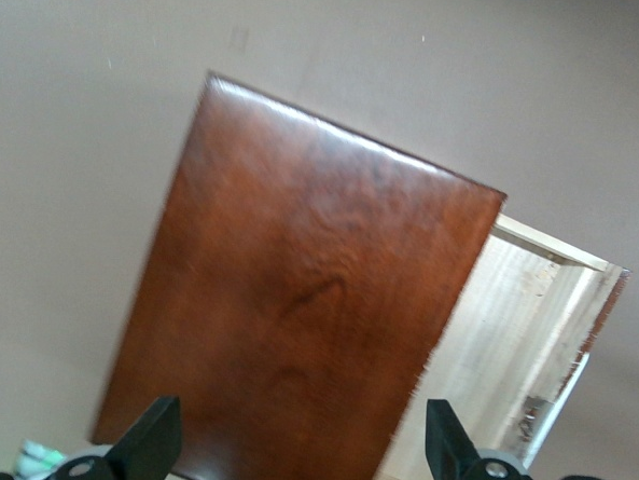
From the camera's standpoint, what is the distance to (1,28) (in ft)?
1.762

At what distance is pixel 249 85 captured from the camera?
1.747 ft

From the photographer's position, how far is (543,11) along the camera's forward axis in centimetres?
50.3

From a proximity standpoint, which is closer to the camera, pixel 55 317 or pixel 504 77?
pixel 504 77

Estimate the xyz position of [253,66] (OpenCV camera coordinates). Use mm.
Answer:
(-82, -217, 529)

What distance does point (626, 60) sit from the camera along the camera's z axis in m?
0.506

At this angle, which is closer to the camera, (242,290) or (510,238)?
(242,290)

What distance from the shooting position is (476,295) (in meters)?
0.429

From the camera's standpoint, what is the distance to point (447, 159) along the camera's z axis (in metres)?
0.533

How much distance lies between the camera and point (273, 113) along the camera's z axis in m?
0.333

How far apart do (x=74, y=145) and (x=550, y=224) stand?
0.630 metres

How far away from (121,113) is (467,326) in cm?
49.5

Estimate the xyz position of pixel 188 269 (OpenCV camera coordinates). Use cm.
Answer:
(-11.0, 2.4, 35.1)

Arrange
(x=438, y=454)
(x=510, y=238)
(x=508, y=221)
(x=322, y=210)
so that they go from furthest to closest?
(x=510, y=238) > (x=508, y=221) > (x=322, y=210) > (x=438, y=454)

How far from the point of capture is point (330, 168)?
0.335 metres

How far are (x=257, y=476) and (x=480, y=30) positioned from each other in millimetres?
552

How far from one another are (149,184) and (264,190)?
0.282m

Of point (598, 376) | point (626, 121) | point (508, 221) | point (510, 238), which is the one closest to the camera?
point (508, 221)

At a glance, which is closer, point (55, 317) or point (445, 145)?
point (445, 145)

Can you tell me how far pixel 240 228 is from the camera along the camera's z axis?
13.55 inches

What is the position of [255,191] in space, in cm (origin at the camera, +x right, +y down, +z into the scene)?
(-5.1, -3.9, 34.0)

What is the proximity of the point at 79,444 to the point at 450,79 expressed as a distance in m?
0.727

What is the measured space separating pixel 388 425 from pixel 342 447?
0.151ft
